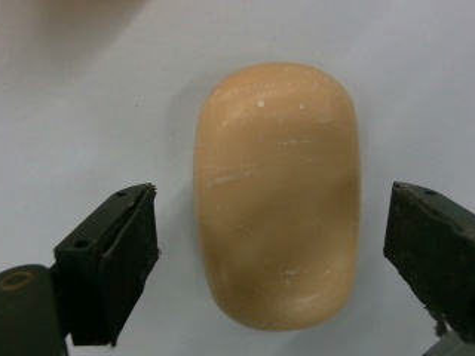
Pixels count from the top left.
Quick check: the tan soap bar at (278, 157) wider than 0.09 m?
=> No
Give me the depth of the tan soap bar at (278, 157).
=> Close to 0.084 m.
